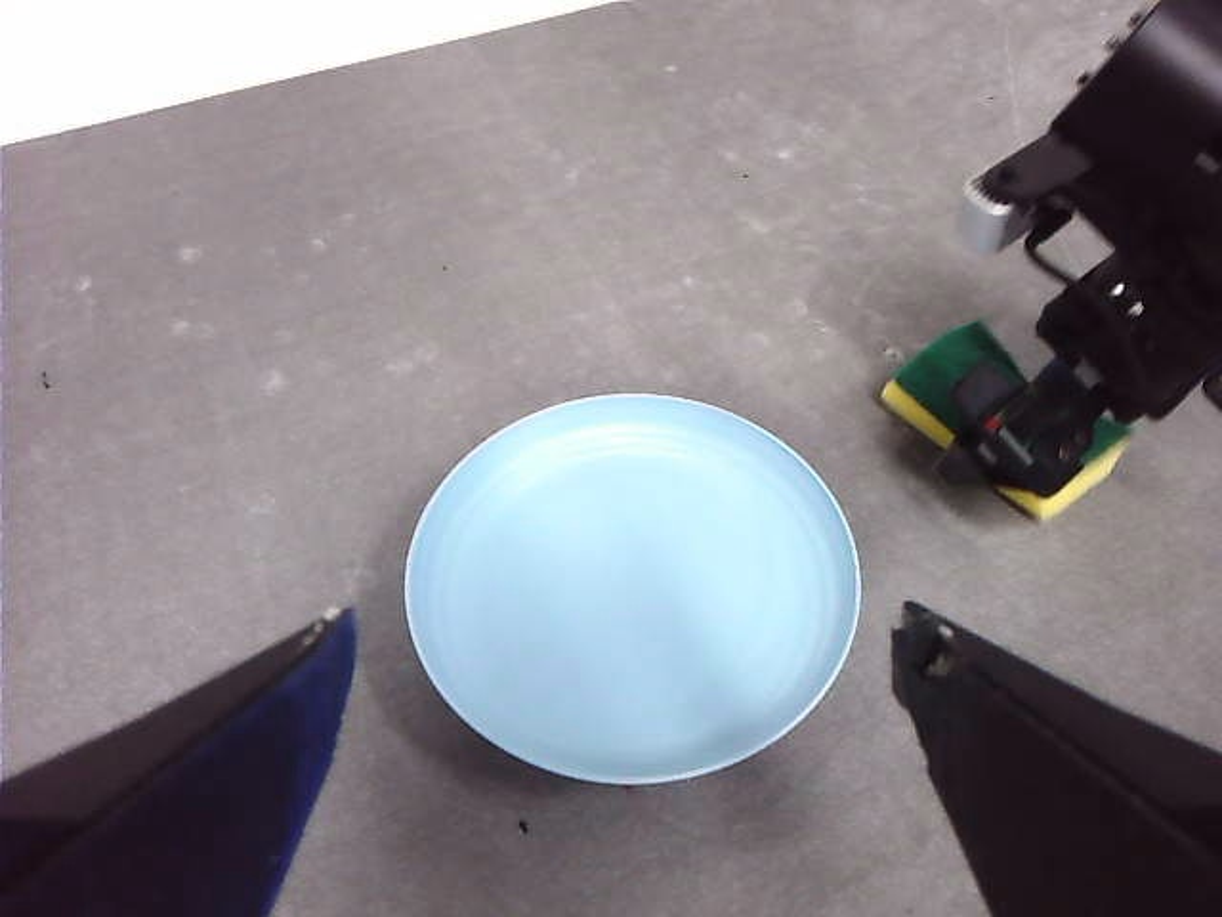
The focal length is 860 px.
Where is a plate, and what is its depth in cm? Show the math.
Location: (631, 583)
Endpoints: (405, 589), (860, 589)
Size in pixels = 860 - 405 = 455 px
Physical size ≈ 19.8 cm
Depth = focal length · physical size / size in pixels = 860 · 19.8 / 455 = 37.4 cm
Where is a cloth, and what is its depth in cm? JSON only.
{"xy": [974, 369], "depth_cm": 40.4}
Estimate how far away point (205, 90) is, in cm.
68.1
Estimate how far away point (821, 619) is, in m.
0.378
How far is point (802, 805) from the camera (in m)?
0.344
